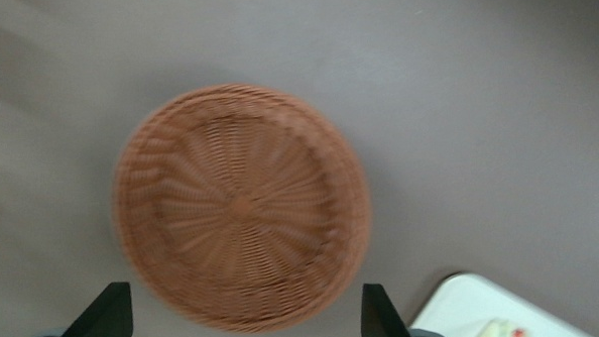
Does the extended centerline of the gripper come within 3 cm of the reddish-brown wicker basket at (243, 204)? Format: JSON

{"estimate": false}

How far forward must the end effector still travel before its fingertips draw level with the reddish-brown wicker basket at (243, 204) (cm)? Format: JSON

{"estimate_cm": 31.3}

